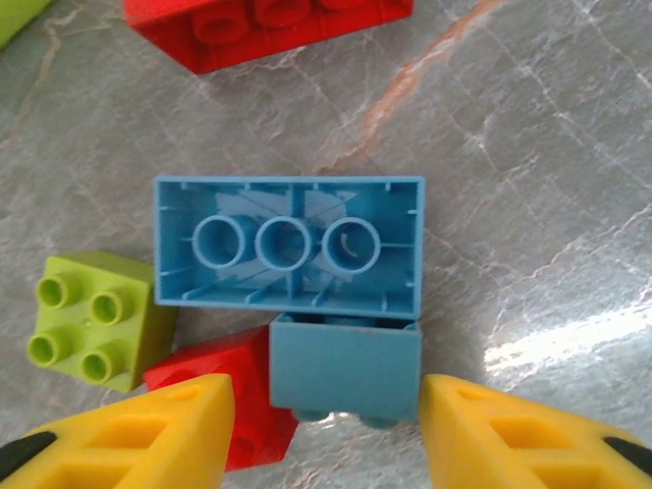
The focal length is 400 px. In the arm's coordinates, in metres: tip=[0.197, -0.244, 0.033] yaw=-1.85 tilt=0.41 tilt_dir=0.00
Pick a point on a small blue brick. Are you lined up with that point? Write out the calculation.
Small blue brick: pixel (345, 365)
Spot straight below the gripper: (326, 393)
Offset right in the image ≈ 0.006 m
Offset up in the image ≈ 0.009 m
Image right, in the arm's axes = (cos(yaw), sin(yaw)) = (cos(-1.85), sin(-1.85)) = (-0.276, -0.961)
Image up, in the arm's axes = (-sin(yaw), cos(yaw)) = (0.961, -0.276)
Move = offset right · image right + offset up · image up = 0.006 · (-0.276, -0.961) + 0.009 · (0.961, -0.276) = (0.007, -0.008) m
Target = tip + move = (0.197, -0.244) + (0.007, -0.008) = (0.204, -0.252) m
Length of the move = √(0.007² + (-0.008)²) = 0.011 m
Lined up (within 0.02 m)? 0.011 < 0.02, so yes
